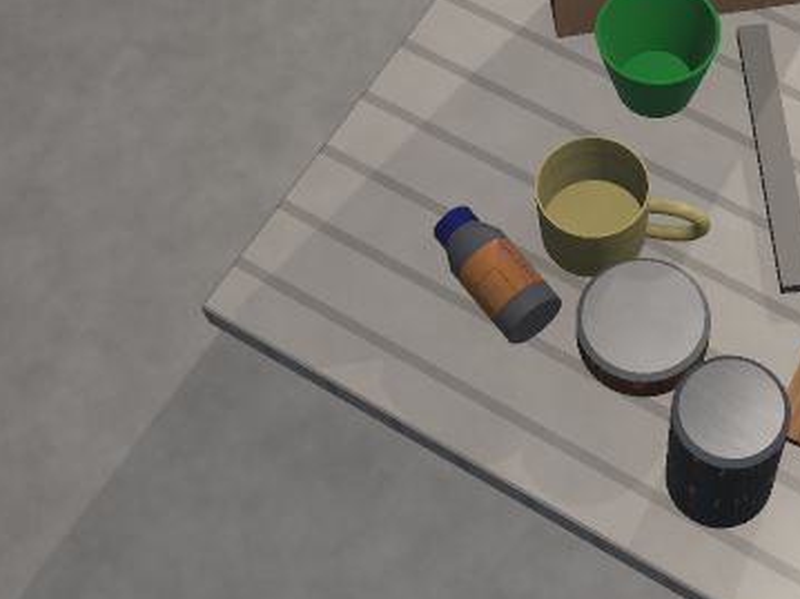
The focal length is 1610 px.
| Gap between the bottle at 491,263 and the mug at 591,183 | 0.019 metres |
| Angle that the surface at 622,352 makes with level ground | 0° |
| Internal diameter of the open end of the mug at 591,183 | 0.071 metres |
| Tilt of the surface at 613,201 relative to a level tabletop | 1° |
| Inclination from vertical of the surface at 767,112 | 90° |
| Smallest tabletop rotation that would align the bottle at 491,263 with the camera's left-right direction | 55° |
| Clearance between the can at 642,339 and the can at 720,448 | 0.029 metres |
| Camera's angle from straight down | 25° |
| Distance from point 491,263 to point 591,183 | 0.105 metres |
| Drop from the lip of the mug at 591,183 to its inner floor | 0.055 metres |
